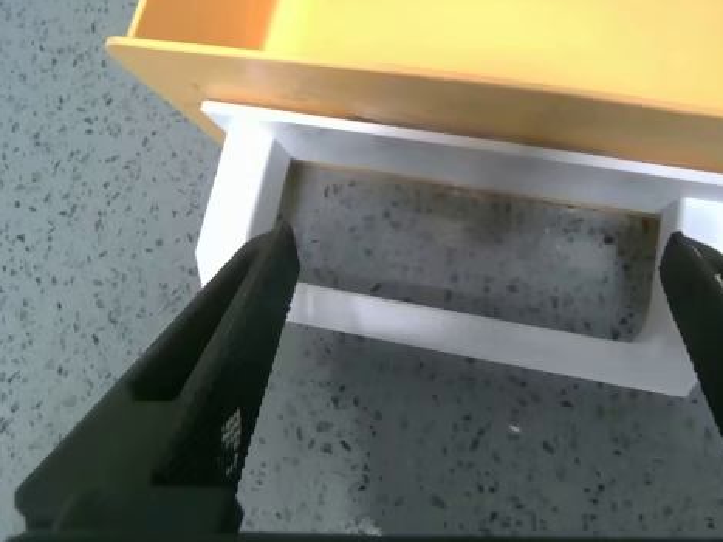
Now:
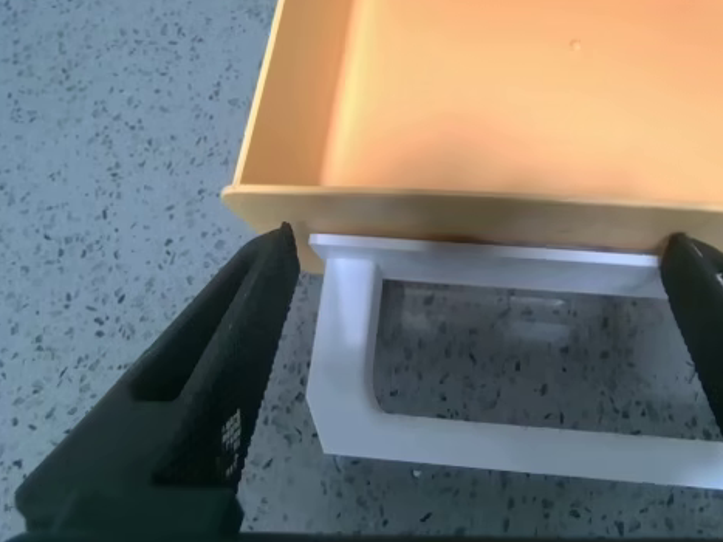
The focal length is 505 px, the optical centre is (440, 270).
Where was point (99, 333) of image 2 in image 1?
[89, 131]
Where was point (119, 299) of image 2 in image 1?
[107, 102]
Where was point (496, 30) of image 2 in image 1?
out of view
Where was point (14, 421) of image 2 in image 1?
[17, 204]
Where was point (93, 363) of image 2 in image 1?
[84, 156]
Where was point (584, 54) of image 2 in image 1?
out of view
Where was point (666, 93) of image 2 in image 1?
out of view
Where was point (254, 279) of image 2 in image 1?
on the gripper
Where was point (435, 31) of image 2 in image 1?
out of view
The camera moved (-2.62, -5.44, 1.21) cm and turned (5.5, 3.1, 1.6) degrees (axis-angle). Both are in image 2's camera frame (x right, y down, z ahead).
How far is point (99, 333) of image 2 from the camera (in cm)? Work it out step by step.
In image 1: (89, 131)
Lens distortion: small
Corrected for the turn = (89, 131) rotated by (-5.5, -3.1, -1.6) degrees = (52, 188)
Disparity in y = 188 - 333 = -145 px
Pixels from centre = 188 - 270 = -82 px
Depth = (focal length * move down - pixels from centre * move ahead) / disparity = (505 * (-5.44) - (-82) * 1.21) / (-145) = (-2747.2 - (-99.22)) / (-145) = -2647.98 / (-145) = 18.3 cm
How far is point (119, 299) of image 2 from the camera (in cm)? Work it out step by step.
In image 1: (107, 102)
Lens distortion: small
Corrected for the turn = (107, 102) rotated by (-5.5, -3.1, -1.6) degrees = (72, 159)
Disparity in y = 159 - 299 = -140 px
Pixels from centre = 159 - 270 = -111 px
Depth = (focal length * move down - pixels from centre * move ahead) / disparity = (505 * (-5.44) - (-111) * 1.21) / (-140) = (-2747.2 - (-134.31)) / (-140) = -2612.89 / (-140) = 18.7 cm
